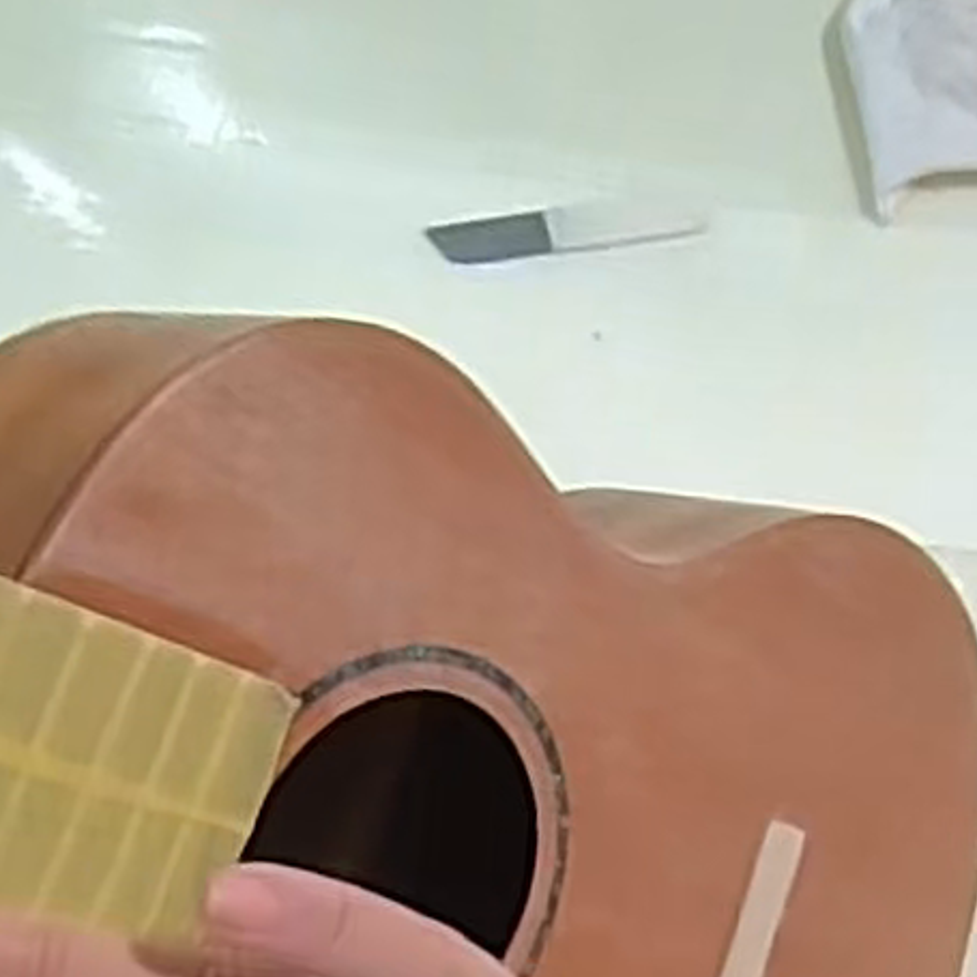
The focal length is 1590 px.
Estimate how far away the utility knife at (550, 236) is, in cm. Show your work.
Opposite edges: (434, 249), (707, 214)
Physical size across the view ≈ 10.2 cm
Apparent size = sqrt((707 - 434)^2 + (249 - 214)^2) = 275 px
Depth = focal length * physical size / apparent size = 1590 * 10.2 / 275 = 59.0 cm
